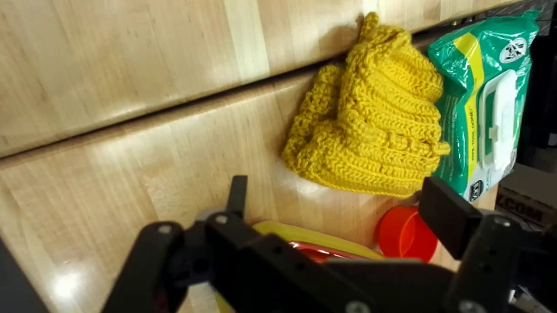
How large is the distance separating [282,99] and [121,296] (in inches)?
9.01

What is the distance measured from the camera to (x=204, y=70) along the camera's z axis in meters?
0.248

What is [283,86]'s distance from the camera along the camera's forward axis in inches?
11.24

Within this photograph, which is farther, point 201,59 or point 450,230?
point 201,59

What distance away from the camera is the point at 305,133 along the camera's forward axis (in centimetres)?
28.7

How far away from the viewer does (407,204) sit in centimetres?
41.2

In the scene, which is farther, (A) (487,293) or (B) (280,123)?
(B) (280,123)

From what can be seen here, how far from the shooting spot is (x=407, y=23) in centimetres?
33.0

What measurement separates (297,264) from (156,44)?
200mm

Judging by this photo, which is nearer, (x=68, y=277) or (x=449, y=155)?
(x=68, y=277)

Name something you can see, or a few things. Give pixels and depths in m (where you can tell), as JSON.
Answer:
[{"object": "yellow knitted cloth", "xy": [370, 117]}, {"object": "lid", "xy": [311, 249]}, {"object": "red cup", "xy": [402, 234], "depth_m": 0.366}, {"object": "green wipes pack", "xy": [461, 100], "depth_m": 0.328}]

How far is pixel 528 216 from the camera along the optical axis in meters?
1.450

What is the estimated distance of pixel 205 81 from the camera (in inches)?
9.87

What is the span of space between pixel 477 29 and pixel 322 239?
10.57 inches

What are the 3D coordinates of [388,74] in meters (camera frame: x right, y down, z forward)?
(0.104, -0.078, 0.302)

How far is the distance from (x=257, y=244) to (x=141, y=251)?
1.40 inches

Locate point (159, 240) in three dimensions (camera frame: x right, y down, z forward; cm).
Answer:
(-3.8, 2.7, 10.2)

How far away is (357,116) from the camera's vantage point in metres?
0.262
